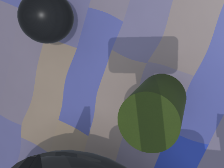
Quick one: depth of the cylinder seen at column 153, row 114 in meters? Leave out the unit.
Answer:
0.142
Is distance camera to the ball seen at column 45, row 16 smaller than 0.1 metres? Return a boolean.
Answer:
false
Tell me the distance between the camera and the spot at column 88, row 27. Answer in meters. Leave out the unit.
Answer:
0.205
In this photo, does the spot at column 145, row 92 lie less than 0.09 metres from the point the shot was taken from? Return a boolean.
Answer:
false
Using depth, how far is the cylinder seen at column 153, row 114 from the spot at column 101, row 143 in meters? Leave out the unit.
Answer:
0.100
Identify the one closer to the camera: the spot at column 169, row 123 or the spot at column 11, row 151.
Answer:
spot at column 169, row 123
So how far away from us is the spot at column 19, row 42 in this picture in meters? Leave out the unit.
Answer:
0.234
